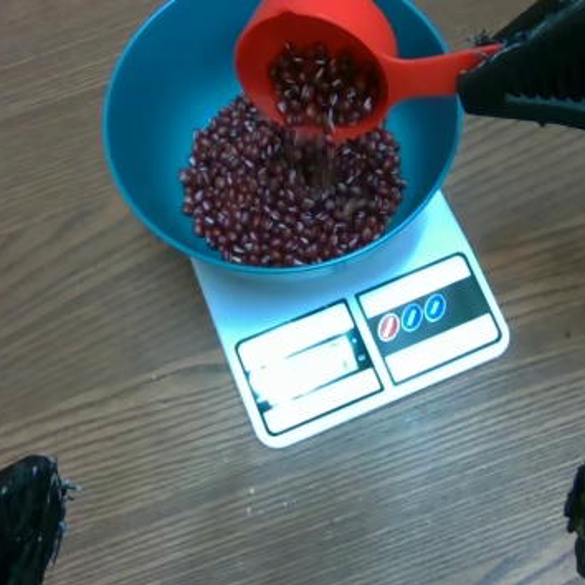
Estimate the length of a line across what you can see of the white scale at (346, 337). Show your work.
Actual span ≈ 15.1 cm
Edges: (228, 358), (476, 262)
Span in the image = √((476 − 228)² + (358 − 262)²) = 266 px
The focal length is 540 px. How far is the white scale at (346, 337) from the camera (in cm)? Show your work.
Depth = focal length × actual span ÷ span in the image = 540 × 15.1 ÷ 266 = 30.7 cm
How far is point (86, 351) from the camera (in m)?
0.323
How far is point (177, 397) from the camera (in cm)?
31.3
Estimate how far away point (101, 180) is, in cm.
35.7
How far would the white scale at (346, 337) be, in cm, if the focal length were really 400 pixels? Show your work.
Depth = focal length × actual span ÷ span in the image = 400 × 15.1 ÷ 266 = 22.7 cm
